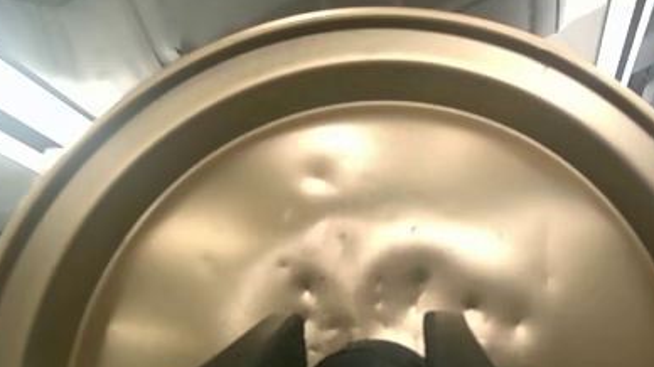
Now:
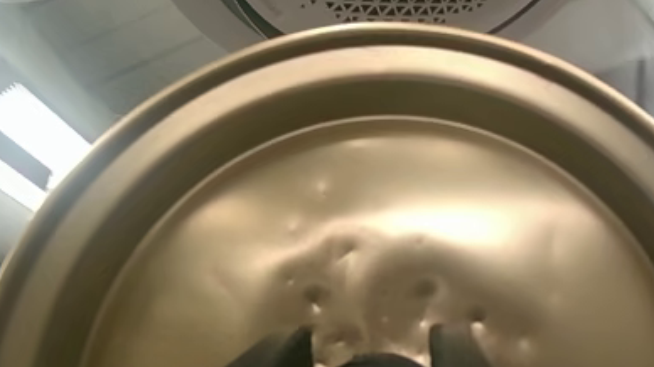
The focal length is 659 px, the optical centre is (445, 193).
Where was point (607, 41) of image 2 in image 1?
out of view
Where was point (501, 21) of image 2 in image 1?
out of view
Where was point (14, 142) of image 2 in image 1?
out of view
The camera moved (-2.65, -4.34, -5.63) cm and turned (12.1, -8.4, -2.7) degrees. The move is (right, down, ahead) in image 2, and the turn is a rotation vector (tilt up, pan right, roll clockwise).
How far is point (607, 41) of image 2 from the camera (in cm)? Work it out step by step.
In image 1: out of view, so can't triangulate
Depth by eye ≈ 222.3 cm
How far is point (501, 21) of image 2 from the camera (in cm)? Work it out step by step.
In image 1: out of view, so can't triangulate
Depth by eye ≈ 161.3 cm
